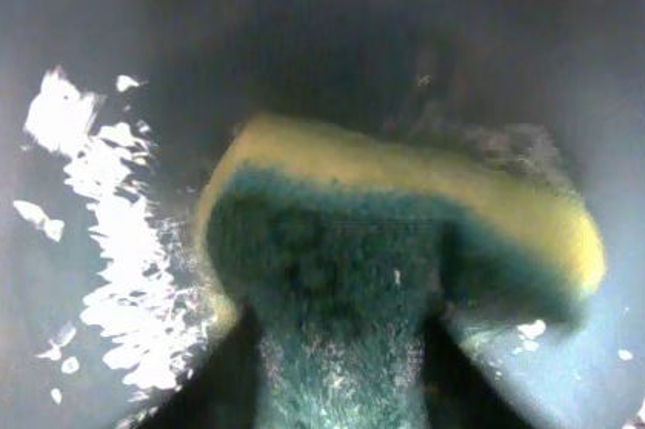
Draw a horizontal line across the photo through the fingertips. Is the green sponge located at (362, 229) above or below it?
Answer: above
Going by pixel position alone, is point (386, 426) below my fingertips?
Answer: yes
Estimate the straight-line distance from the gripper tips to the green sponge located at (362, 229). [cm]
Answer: 2.8 centimeters
